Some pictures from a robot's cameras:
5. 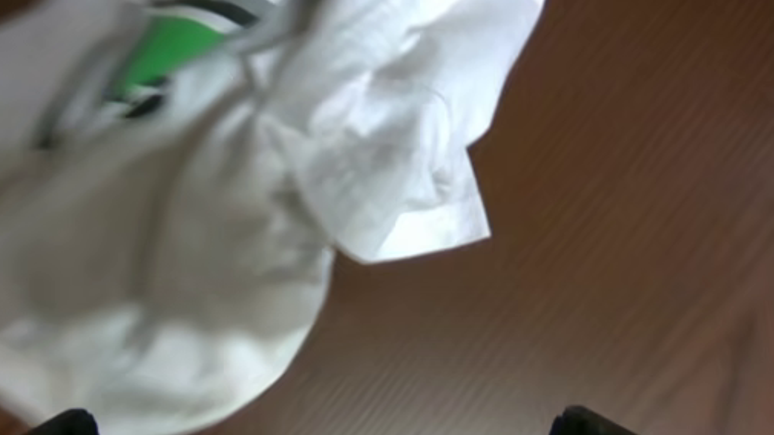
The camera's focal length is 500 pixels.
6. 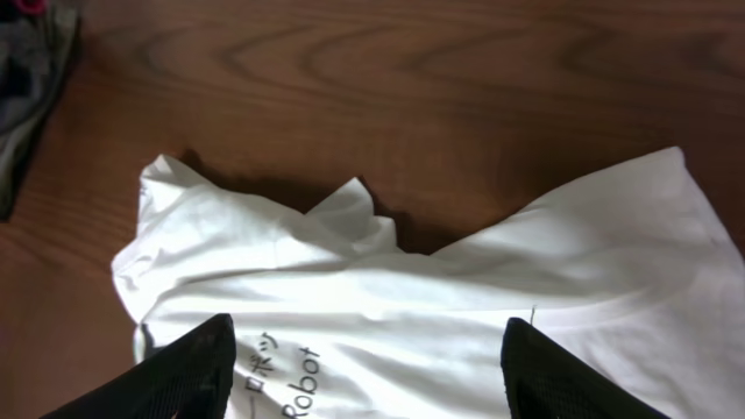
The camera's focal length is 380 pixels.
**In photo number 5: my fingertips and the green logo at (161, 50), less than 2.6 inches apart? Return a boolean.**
false

